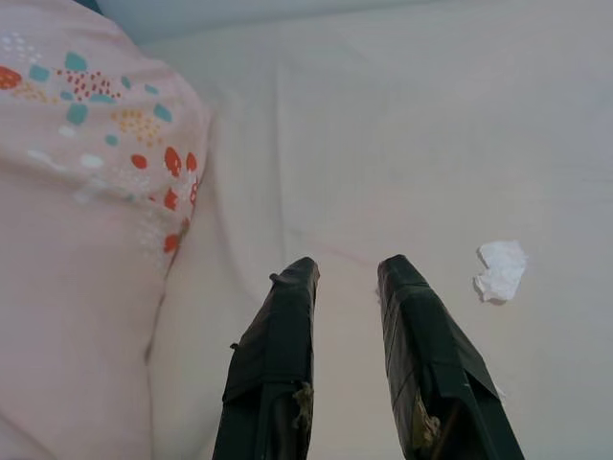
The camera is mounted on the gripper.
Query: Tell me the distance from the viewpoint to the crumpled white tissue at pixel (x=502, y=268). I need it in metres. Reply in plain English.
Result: 0.37 m, roughly.
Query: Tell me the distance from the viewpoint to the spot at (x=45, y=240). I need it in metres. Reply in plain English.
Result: 0.30 m, roughly.
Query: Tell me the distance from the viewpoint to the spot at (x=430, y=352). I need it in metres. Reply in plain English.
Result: 0.07 m, roughly.
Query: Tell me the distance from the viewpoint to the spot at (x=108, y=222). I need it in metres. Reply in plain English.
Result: 0.34 m, roughly.
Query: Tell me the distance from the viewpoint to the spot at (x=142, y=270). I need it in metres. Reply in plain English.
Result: 0.36 m, roughly.
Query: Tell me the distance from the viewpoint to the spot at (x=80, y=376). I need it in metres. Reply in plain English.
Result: 0.28 m, roughly.
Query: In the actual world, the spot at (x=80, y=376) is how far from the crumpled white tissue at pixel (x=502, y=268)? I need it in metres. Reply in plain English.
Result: They're about 0.37 m apart.
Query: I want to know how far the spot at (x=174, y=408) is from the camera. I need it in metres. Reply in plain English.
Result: It's 0.33 m away.
